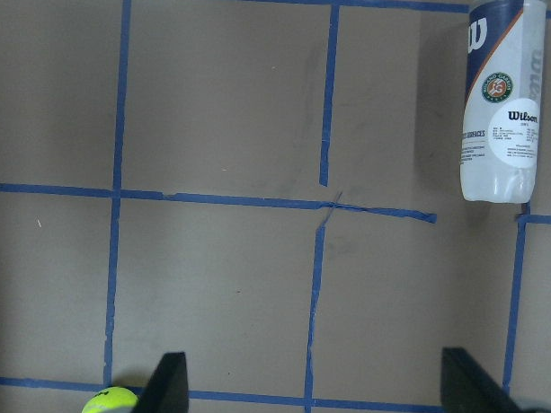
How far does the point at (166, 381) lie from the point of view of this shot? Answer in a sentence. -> It's roughly 12.4 centimetres from the lens.
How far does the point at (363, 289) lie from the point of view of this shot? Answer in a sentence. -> It's roughly 49.7 centimetres from the lens.
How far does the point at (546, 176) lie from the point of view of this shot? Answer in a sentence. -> It's roughly 48.9 centimetres from the lens.
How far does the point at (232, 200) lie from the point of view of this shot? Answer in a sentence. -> It's roughly 49.5 centimetres from the lens.
